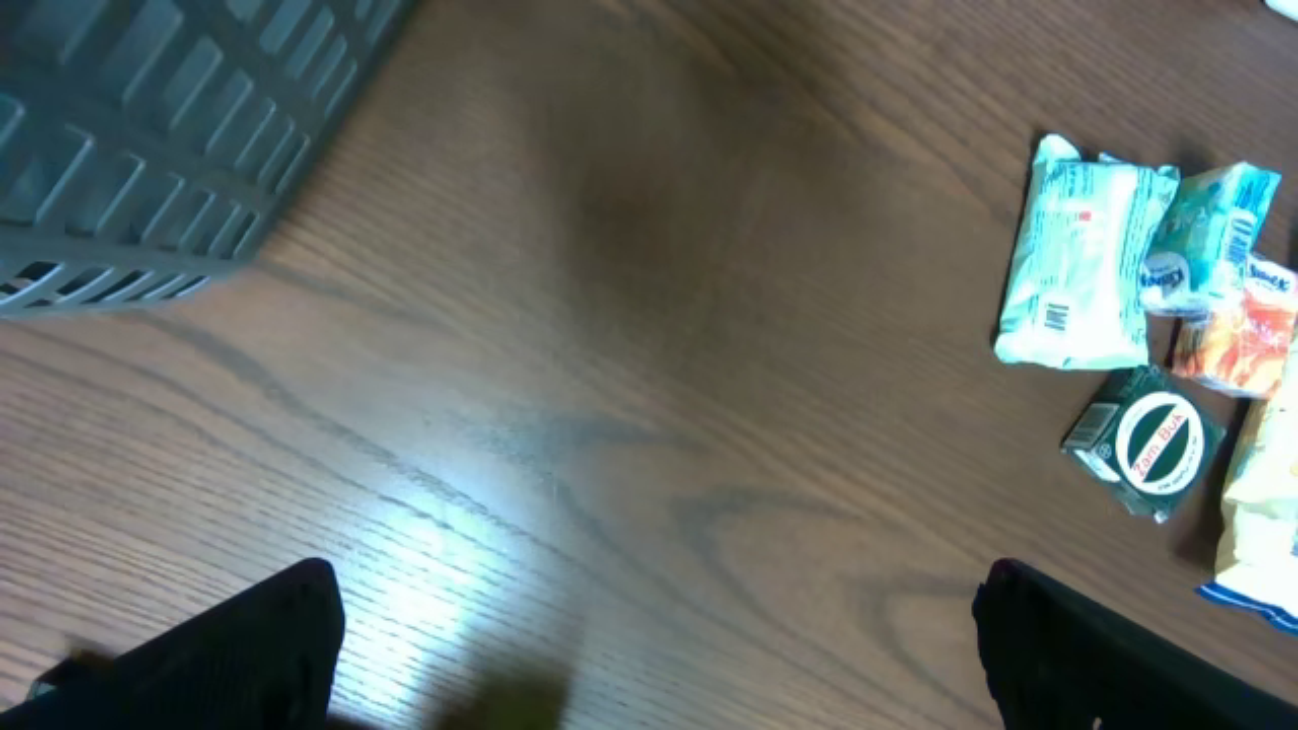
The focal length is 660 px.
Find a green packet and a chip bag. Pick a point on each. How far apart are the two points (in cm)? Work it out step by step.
Green packet: at (1142, 439), depth: about 35.5 cm
Chip bag: at (1098, 201), depth: about 33.8 cm
Offset across the image: about 13.0 cm
Depth offset = 35.5 - 33.8 = 1.7 cm
Straight-line distance = sqrt(offset across the image^2 + depth offset^2) = sqrt(13.0^2 + 1.7^2) = 13.1 cm
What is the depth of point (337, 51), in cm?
24.5
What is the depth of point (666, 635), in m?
0.34
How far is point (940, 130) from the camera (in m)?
0.36
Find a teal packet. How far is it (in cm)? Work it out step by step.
Pixel: (1197, 262)
Opposite edges: (1181, 316), (1229, 167)
Apparent size = sqrt((1229 - 1181)^2 + (316 - 167)^2) = 157 px
Real size: about 7.7 cm
Depth = focal length * real size / apparent size = 660 * 7.7 / 157 = 32.4 cm
